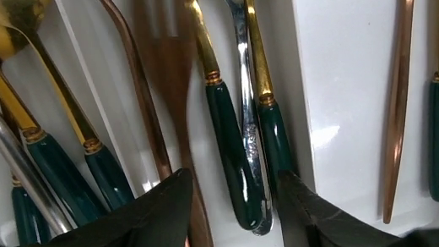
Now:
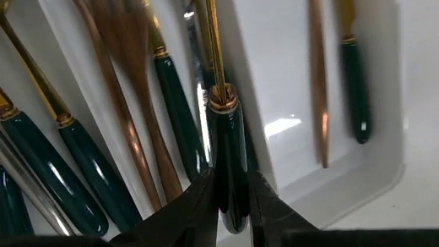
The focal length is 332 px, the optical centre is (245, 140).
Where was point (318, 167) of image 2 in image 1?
[378, 221]
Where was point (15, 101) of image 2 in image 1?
[43, 124]
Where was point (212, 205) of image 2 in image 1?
on the gripper
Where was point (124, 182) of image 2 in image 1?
hidden
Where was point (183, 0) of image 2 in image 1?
[240, 22]
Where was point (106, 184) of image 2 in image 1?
hidden
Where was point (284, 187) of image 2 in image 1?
hidden
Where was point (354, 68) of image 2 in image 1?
out of view
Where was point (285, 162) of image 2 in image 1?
hidden
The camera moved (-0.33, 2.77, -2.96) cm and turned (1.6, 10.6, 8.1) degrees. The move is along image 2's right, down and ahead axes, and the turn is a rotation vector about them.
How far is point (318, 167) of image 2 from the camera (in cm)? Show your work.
Same point in image 1: (378, 221)
Lens distortion: small
Corrected for the turn = (378, 221) rotated by (-1.6, -10.6, -8.1) degrees = (322, 212)
Parallax in y = 212 - 167 = 45 px
Pixels from centre = 212 - 140 = 72 px
Depth = (focal length * move down - pixels from centre * move ahead) / parallax = (332 * 2.77 - 72 * (-2.96)) / 45 = (919.64 - (-213.12)) / 45 = 1132.76 / 45 = 25.2 cm
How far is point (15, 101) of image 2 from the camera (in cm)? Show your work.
Same point in image 1: (43, 124)
Lens distortion: small
Corrected for the turn = (43, 124) rotated by (-1.6, -10.6, -8.1) degrees = (-53, 169)
Parallax in x = -53 - 15 = -68 px
Pixels from centre = -53 - 245 = -298 px
Depth = (focal length * move right - pixels from centre * move ahead) / parallax = (332 * (-0.33) - (-298) * (-2.96)) / (-68) = (-109.56 - 882.08) / (-68) = -991.64 / (-68) = 14.6 cm
